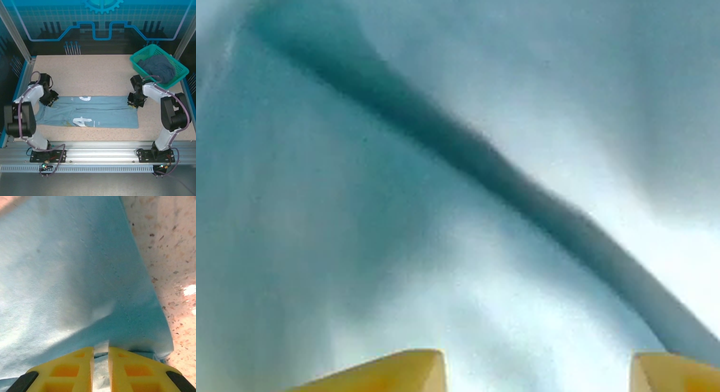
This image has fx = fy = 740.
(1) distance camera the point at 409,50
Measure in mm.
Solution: 115 mm.
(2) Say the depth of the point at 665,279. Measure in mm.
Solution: 136 mm.
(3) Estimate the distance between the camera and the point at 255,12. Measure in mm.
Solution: 112 mm.
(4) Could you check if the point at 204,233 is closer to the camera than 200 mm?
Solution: Yep.
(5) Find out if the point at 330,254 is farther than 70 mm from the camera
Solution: Yep.
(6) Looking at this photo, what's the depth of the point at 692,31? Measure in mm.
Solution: 117 mm.
